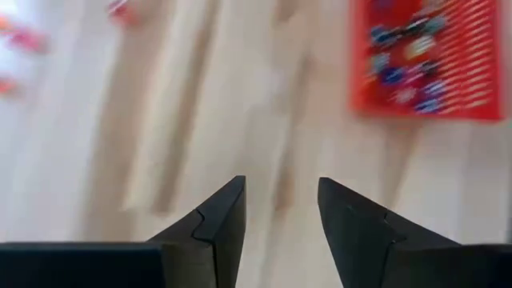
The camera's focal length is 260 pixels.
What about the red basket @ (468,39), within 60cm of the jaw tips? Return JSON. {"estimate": true}
